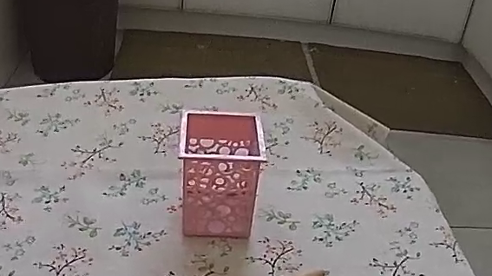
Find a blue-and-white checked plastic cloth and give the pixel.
blue-and-white checked plastic cloth not found
